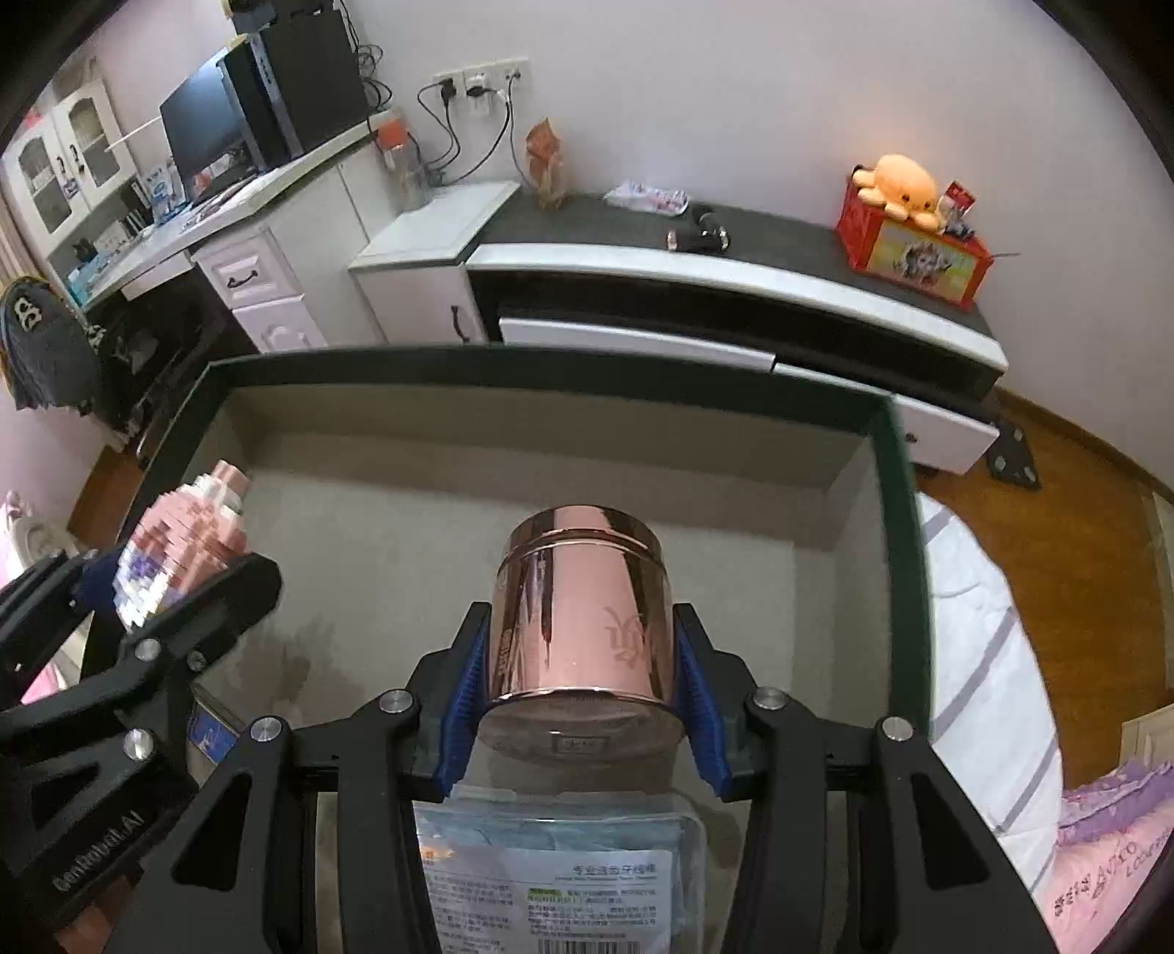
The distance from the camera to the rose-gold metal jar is 85 mm.
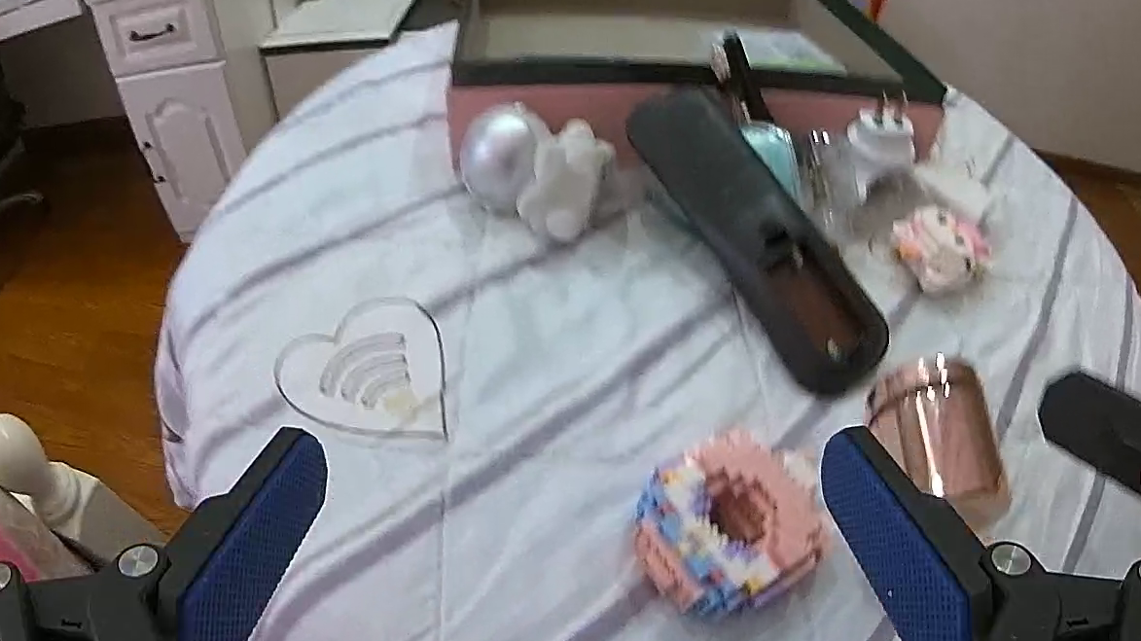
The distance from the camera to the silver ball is 260 mm.
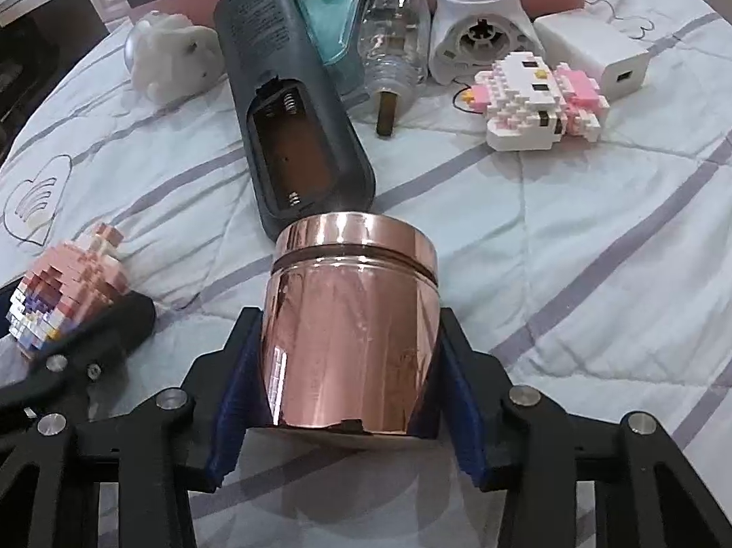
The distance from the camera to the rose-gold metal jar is 92 mm.
